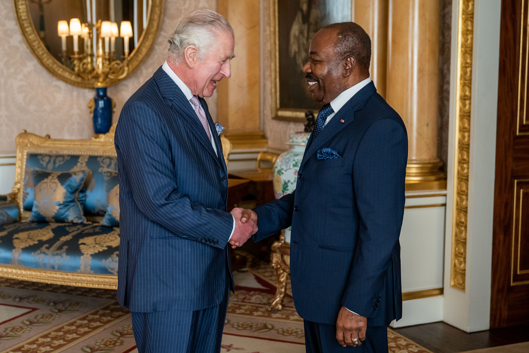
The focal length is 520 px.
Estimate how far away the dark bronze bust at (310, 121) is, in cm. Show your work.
Endpoints: (311, 110), (309, 132)
Physical size ≈ 15.4 cm
Apparent size = √((311 − 309)² + (132 − 110)²) = 22 px
Depth = focal length × physical size ÷ apparent size = 520 × 15.4 ÷ 22 = 364.0 cm
